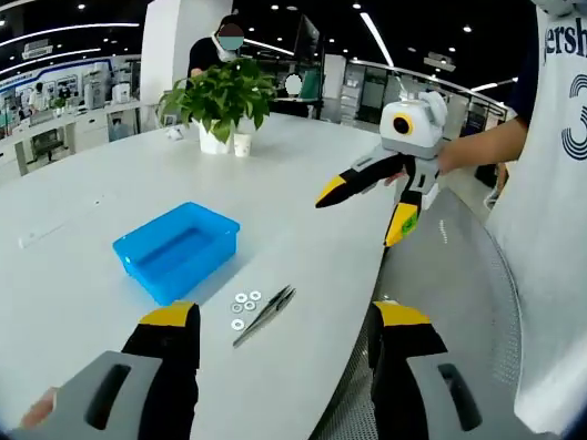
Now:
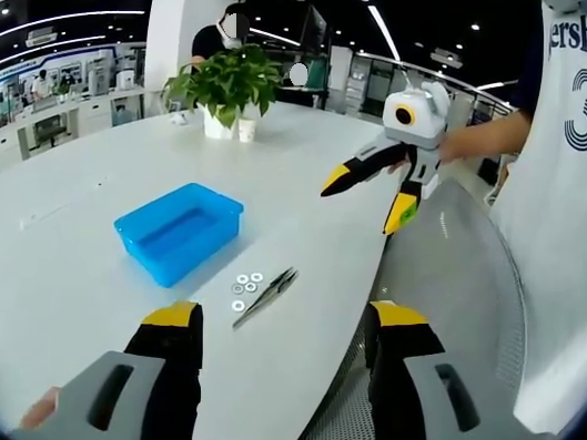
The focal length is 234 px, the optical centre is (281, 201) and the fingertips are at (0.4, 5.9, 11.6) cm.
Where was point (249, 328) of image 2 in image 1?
[249, 345]
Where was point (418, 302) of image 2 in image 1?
[420, 306]
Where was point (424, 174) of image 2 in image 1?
[424, 183]
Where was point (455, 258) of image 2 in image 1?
[454, 269]
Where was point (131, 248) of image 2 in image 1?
[130, 269]
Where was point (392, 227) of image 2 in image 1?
[393, 238]
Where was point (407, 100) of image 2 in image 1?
[405, 109]
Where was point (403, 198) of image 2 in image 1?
[403, 208]
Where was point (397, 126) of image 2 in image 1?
[395, 136]
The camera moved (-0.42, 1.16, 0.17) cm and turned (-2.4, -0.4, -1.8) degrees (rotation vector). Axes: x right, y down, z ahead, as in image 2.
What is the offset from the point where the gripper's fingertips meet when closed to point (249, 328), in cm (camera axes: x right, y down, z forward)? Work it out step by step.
Match in image 1: (249, 345)
Lens distortion: too large to triangulate
Depth ~ 23.4 cm
Right of the camera ~ -3.6 cm
Down from the camera ~ 14.3 cm
Offset = (right, down, depth) - fingertips = (-3.6, 14.3, 23.4) - (0.4, 5.9, 11.6) = (-4.0, 8.4, 11.8) cm
Would the fingertips close on that exact spot? no
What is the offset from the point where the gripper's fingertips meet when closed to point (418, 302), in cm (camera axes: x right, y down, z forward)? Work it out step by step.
Match in image 1: (420, 306)
Lens distortion: too large to triangulate
Depth ~ 24.7 cm
Right of the camera ~ 18.0 cm
Down from the camera ~ 13.2 cm
Offset = (right, down, depth) - fingertips = (18.0, 13.2, 24.7) - (0.4, 5.9, 11.6) = (17.6, 7.3, 13.1) cm
Would the fingertips close on that exact spot? no
